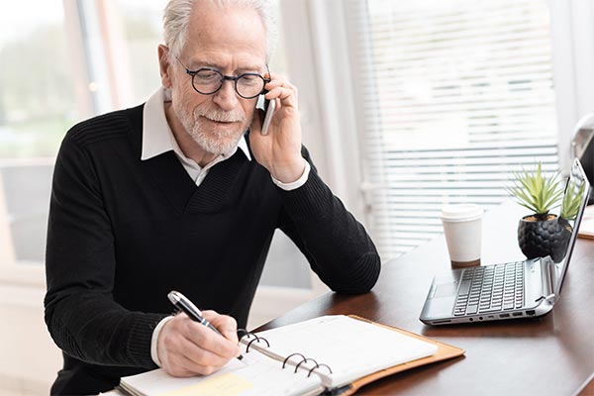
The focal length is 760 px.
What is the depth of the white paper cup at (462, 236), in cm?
164.6
